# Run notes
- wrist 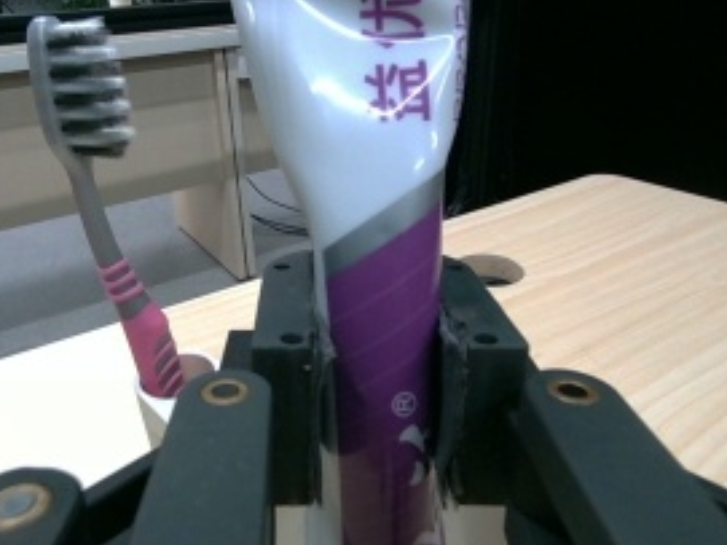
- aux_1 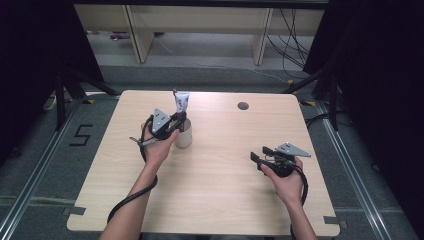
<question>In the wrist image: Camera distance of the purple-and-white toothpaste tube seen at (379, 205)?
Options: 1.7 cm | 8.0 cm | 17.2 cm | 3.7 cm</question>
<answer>8.0 cm</answer>
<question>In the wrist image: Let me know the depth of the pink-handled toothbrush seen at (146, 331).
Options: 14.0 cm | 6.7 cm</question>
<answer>14.0 cm</answer>
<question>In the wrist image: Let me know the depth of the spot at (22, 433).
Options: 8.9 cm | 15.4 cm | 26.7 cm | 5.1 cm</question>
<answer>26.7 cm</answer>
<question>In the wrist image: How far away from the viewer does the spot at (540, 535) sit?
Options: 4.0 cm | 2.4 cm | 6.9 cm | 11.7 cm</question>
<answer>6.9 cm</answer>
